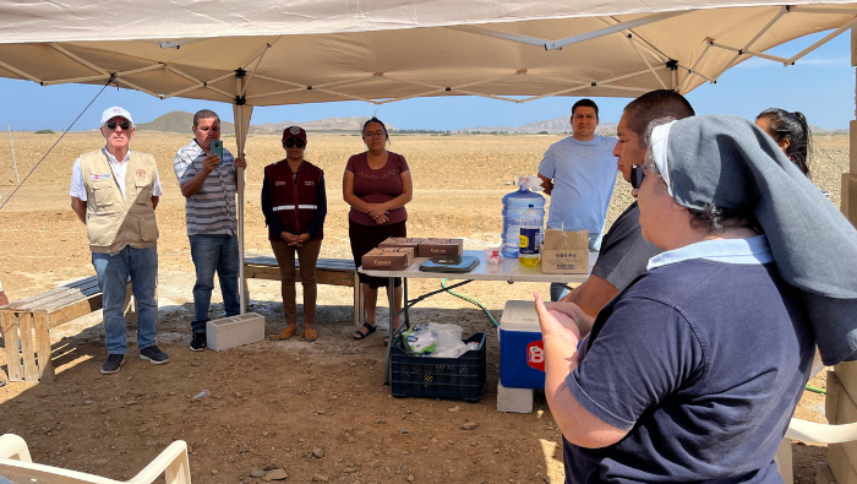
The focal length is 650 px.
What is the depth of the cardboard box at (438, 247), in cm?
465.2
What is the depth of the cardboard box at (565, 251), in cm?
415.6
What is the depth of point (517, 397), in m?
4.285
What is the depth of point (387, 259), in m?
4.293
